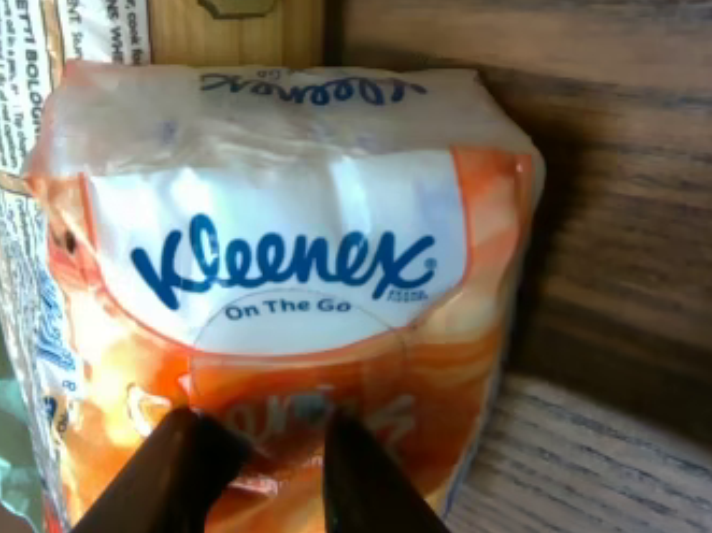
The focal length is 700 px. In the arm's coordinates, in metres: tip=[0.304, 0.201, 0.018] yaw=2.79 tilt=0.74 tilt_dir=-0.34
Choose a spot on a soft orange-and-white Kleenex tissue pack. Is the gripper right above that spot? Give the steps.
Soft orange-and-white Kleenex tissue pack: at (289, 207)
Spot straight below the gripper: (265, 450)
Error right in the picture ≈ 0.006 m
Error up in the picture ≈ 0.039 m
Picture right, in the arm's axes = (cos(yaw), sin(yaw)) = (cos(2.79), sin(2.79)) = (-0.939, 0.344)
Picture up, in the arm's axes = (-sin(yaw), cos(yaw)) = (-0.344, -0.939)
Move = error right × picture right + error up × picture up = 0.006 × (-0.939, 0.344) + 0.039 × (-0.344, -0.939) = (-0.019, -0.035) m
New position = tip + move = (0.304, 0.201) + (-0.019, -0.035) = (0.285, 0.166) m
Length of the move = √((-0.019)² + (-0.035)²) = 0.040 m
Lined up (within 0.02 m)? 0.040 ≥ 0.02, so no
